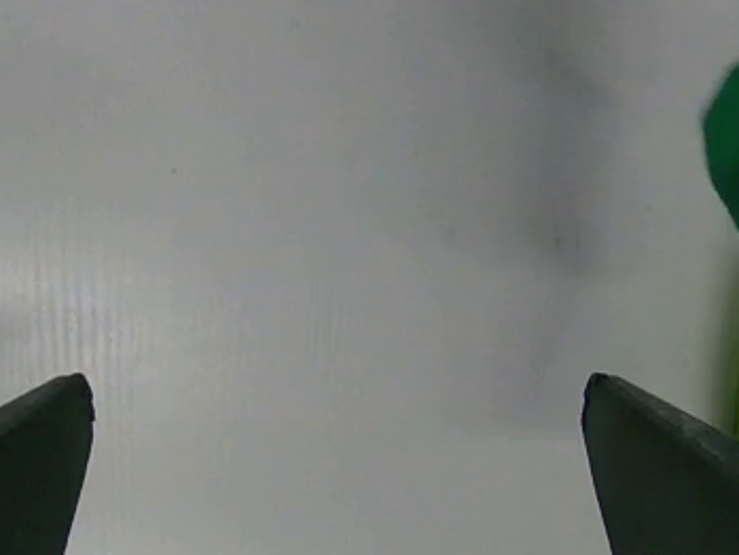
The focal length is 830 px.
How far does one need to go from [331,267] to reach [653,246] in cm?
23.2

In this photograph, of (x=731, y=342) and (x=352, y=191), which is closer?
(x=352, y=191)

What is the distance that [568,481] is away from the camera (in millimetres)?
437

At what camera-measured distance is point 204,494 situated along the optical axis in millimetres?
304

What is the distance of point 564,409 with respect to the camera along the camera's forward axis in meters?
0.436

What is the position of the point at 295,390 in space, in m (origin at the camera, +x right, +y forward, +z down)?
(-0.030, 0.330, 0.045)

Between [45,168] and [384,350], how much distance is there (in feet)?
0.522

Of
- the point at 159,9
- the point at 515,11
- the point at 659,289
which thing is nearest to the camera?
the point at 159,9

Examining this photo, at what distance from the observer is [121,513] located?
284 millimetres

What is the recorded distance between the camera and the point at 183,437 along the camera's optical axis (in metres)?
0.299

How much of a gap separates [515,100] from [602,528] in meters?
0.235

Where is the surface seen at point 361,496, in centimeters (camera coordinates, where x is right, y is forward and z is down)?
(-0.4, 35.0, 9.3)

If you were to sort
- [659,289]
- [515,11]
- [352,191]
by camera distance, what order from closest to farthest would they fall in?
[352,191]
[515,11]
[659,289]

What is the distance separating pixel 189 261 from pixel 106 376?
51mm

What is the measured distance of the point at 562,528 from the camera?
433 millimetres

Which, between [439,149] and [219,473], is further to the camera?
[439,149]

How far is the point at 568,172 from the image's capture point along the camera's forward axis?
43.9cm

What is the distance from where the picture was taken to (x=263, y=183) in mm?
323

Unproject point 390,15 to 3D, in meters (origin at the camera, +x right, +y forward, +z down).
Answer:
(0.009, 0.365, -0.114)

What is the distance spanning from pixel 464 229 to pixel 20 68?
206mm

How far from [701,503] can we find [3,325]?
0.736 ft

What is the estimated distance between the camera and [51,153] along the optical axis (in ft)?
0.891
